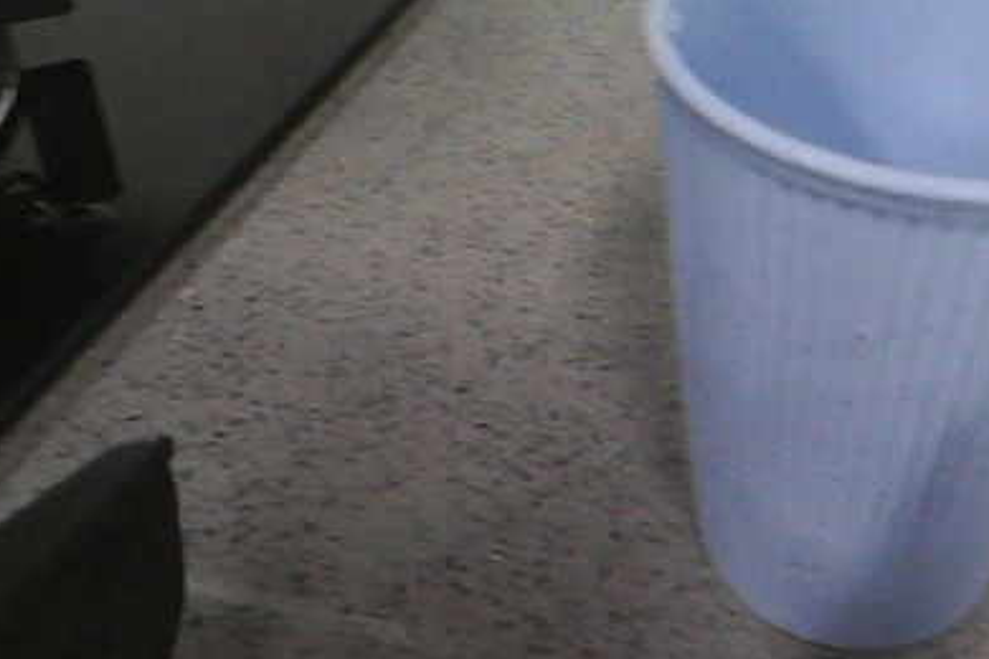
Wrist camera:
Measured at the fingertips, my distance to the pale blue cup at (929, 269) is 5 centimeters.
